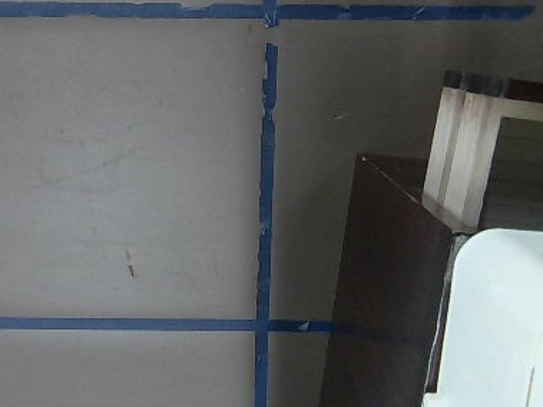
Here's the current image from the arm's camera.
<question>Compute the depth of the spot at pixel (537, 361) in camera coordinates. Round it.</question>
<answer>9 inches.</answer>
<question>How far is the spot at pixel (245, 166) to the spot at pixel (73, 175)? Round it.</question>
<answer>5 inches.</answer>
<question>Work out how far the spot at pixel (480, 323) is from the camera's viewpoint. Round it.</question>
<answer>10 inches.</answer>
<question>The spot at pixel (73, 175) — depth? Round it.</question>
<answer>19 inches.</answer>
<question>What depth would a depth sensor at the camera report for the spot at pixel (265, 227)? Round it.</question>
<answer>20 inches.</answer>
